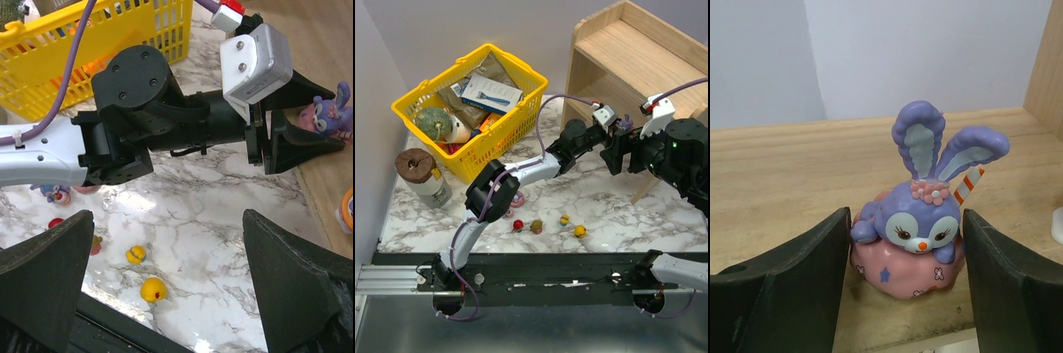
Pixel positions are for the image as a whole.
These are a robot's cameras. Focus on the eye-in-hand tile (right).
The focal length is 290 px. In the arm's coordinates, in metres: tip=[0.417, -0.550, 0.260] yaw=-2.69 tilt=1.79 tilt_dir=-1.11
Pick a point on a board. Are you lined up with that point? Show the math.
Board: pixel (756, 169)
Where the gripper would land, going straight down: (907, 241)
Error right in the image ≈ -0.110 m
Error up in the image ≈ 0.060 m
Image right, in the arm's axes = (cos(yaw), sin(yaw)) = (cos(-2.69), sin(-2.69)) = (-0.900, -0.436)
Image up, in the arm's axes = (-sin(yaw), cos(yaw)) = (0.436, -0.900)
Move = error right · image right + error up · image up = -0.110 · (-0.900, -0.436) + 0.060 · (0.436, -0.900) = (0.125, -0.006) m
Target = tip + move = (0.417, -0.550) + (0.125, -0.006) = (0.542, -0.556) m
Distance to move = √(0.125² + (-0.006)²) = 0.125 m
Lined up (within 0.02 m)? 0.125 ≥ 0.02, so no
